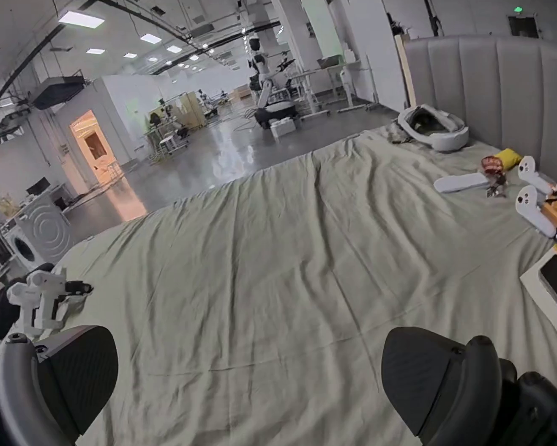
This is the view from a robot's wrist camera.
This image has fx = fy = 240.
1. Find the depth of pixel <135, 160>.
roughly 577.7 cm
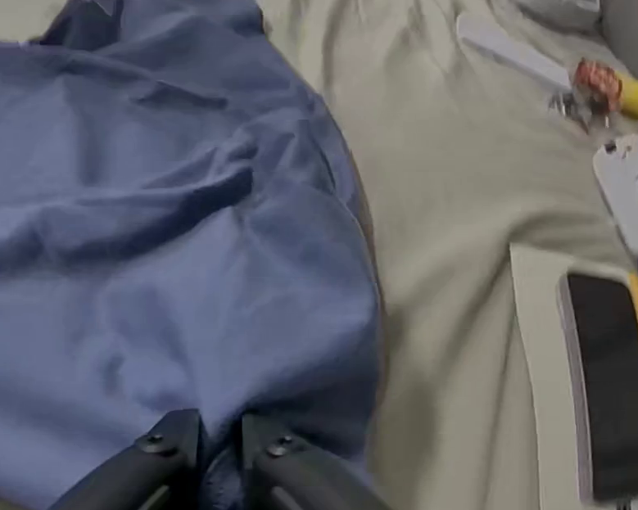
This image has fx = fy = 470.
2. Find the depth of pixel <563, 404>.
roughly 26.4 cm
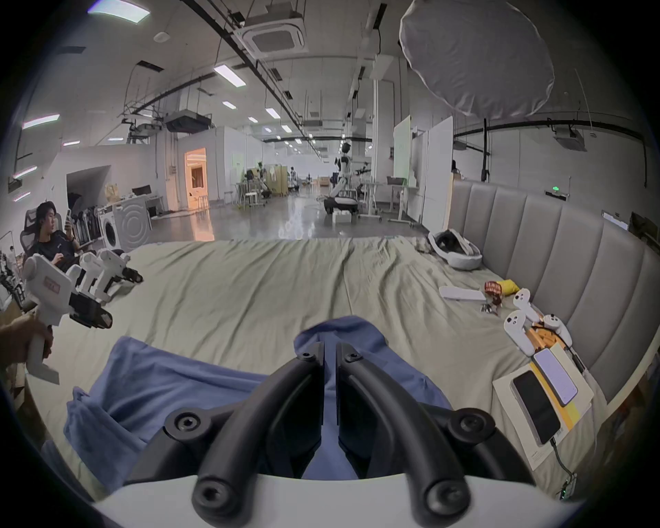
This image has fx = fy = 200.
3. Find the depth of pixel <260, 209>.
roughly 492.4 cm
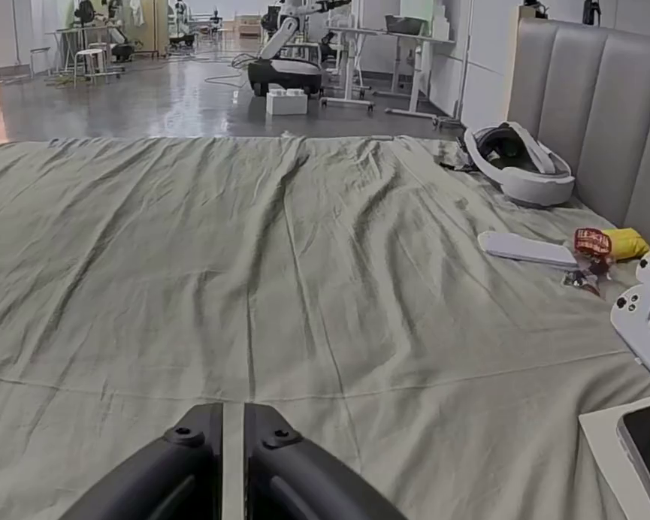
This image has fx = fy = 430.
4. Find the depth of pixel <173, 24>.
roughly 565.7 cm
